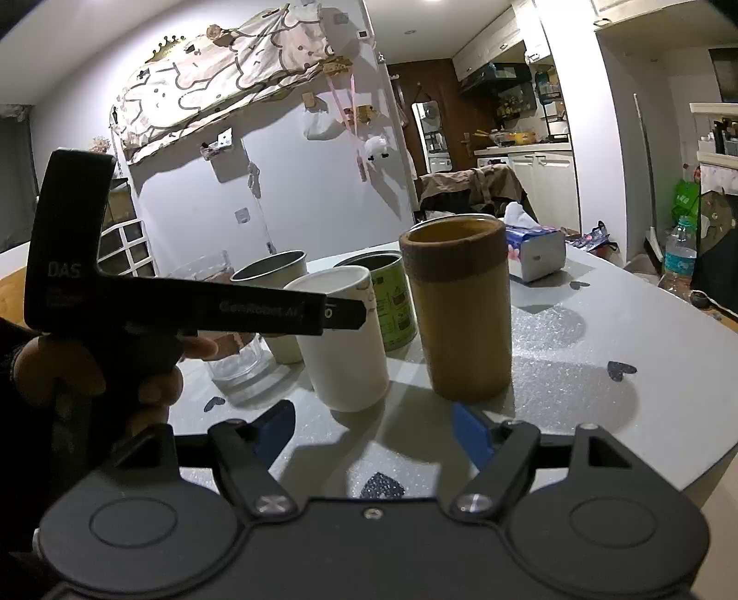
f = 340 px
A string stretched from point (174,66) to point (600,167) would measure 2.045 m.
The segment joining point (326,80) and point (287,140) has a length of 0.281 m.
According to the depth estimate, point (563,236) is 0.387 m from the camera.
